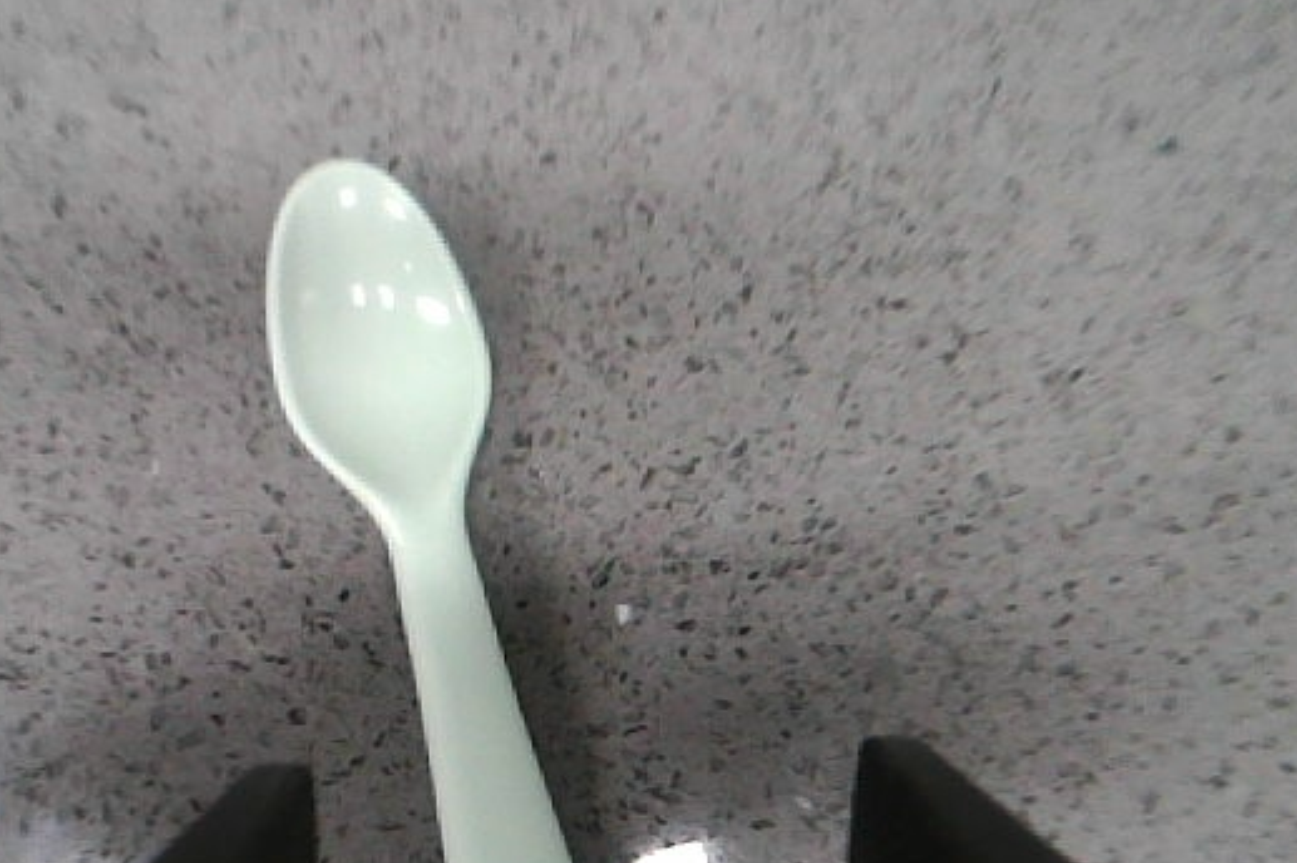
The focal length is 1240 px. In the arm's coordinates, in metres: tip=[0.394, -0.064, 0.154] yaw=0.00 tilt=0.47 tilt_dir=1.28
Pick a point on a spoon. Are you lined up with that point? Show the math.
Spoon: pixel (375, 337)
Going straight down, the gripper lands at: (490, 742)
Error right in the picture ≈ -0.021 m
Error up in the picture ≈ 0.067 m
Picture right, in the arm's axes = (cos(yaw), sin(yaw)) = (cos(0.00), sin(0.00)) = (1.000, 0.000)
Picture up, in the arm's axes = (-sin(yaw), cos(yaw)) = (0.000, 1.000)
Move = error right × picture right + error up × picture up = -0.021 × (1.000, 0.000) + 0.067 × (0.000, 1.000) = (-0.021, 0.067) m
Goal = tip + move = (0.394, -0.064) + (-0.021, 0.067) = (0.373, 0.003) m
Length of the move = √((-0.021)² + 0.067²) = 0.070 m
Lined up (within 0.02 m)? 0.070 ≥ 0.02, so no
